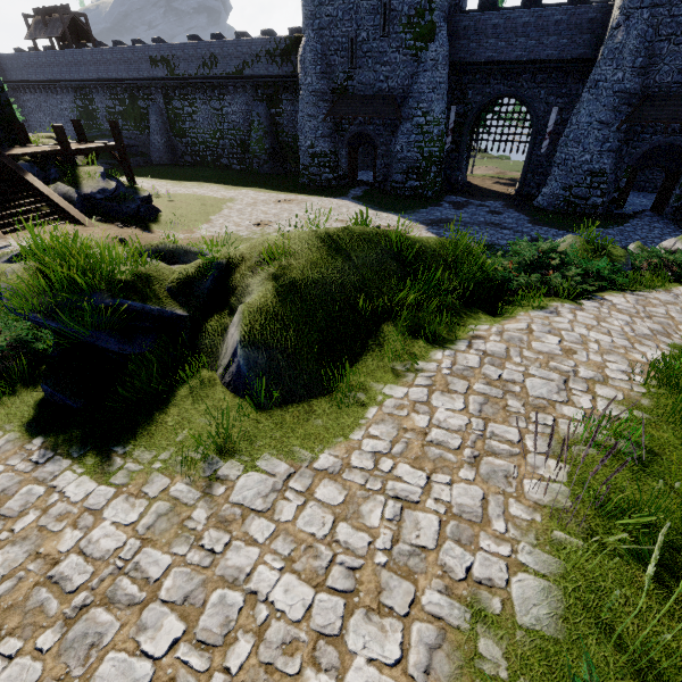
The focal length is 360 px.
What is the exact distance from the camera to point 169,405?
515 cm

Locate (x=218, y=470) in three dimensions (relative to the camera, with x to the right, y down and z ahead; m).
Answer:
(-1.40, 1.48, 4.14)

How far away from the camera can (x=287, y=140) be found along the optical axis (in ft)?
115

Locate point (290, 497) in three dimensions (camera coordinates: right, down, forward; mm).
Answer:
(-529, 1640, 3779)

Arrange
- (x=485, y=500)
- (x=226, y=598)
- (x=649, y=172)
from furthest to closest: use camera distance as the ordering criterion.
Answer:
(x=649, y=172) → (x=485, y=500) → (x=226, y=598)

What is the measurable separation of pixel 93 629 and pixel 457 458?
3.63 m

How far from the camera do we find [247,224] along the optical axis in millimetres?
21190

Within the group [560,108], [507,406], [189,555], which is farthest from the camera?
[560,108]

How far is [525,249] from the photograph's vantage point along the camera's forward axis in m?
8.82

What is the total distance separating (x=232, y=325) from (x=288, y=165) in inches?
1389

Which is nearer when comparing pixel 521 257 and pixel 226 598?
pixel 226 598

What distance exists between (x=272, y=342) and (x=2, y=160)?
18164mm

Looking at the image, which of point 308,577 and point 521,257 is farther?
point 521,257

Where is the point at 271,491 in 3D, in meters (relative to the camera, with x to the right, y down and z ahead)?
(-0.74, 1.61, 3.85)

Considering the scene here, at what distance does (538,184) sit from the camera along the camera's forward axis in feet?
93.7

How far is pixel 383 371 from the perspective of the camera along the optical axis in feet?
18.1

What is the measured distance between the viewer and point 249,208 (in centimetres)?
2411

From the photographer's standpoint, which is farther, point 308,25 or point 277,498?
point 308,25

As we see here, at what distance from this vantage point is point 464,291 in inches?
308

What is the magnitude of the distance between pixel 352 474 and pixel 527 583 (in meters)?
1.81

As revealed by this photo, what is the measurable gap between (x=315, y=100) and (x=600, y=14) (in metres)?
18.8

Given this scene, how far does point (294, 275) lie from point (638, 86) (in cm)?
2713

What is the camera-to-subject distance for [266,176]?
34.0 meters
